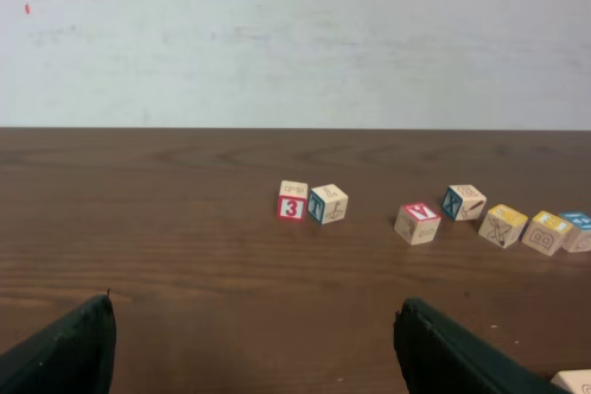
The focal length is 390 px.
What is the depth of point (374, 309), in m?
0.317
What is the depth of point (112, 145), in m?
0.541
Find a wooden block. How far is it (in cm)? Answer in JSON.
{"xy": [547, 229], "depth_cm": 38.6}
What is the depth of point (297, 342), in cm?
28.5
